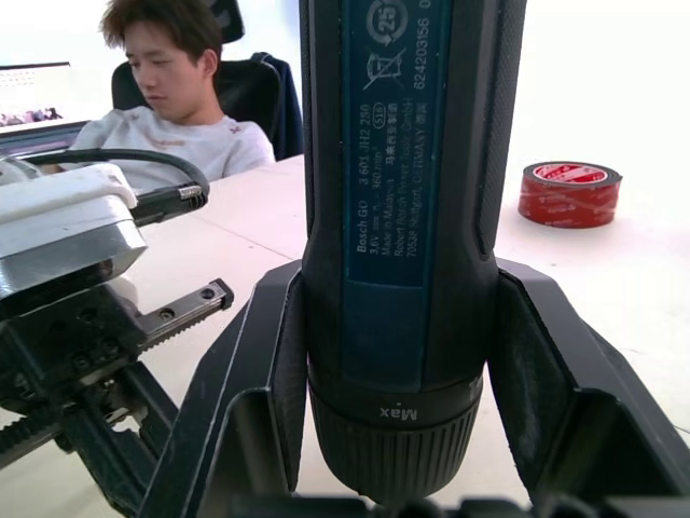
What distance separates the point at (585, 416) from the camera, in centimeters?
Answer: 5.8 centimeters.
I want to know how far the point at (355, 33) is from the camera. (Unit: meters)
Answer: 0.062 meters.
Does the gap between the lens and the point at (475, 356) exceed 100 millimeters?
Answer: No.
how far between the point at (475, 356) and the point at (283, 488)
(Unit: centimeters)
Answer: 4.1 centimeters.
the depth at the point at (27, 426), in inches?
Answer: 5.0 inches.
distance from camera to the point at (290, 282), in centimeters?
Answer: 8.2 centimeters.
